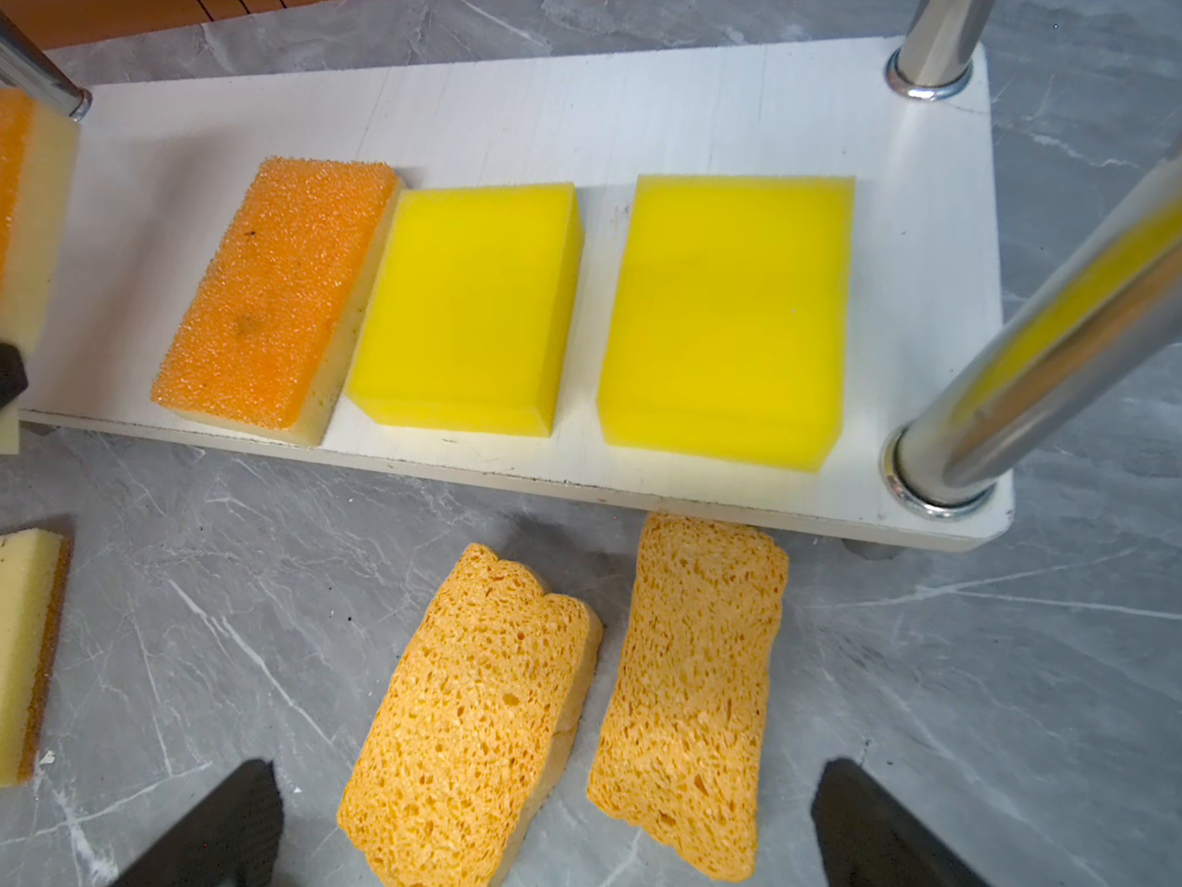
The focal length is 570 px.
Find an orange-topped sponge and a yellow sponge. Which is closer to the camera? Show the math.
Orange-topped sponge: pixel (256, 363), depth ≈ 21.7 cm
Yellow sponge: pixel (721, 373), depth ≈ 16.9 cm
Compare the depths: 16.9 < 21.7
Answer: yellow sponge
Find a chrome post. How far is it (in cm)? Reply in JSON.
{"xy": [1115, 307], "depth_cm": 9.2}
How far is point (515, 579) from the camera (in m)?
0.222
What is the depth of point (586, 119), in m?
0.253
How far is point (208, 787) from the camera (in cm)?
25.2
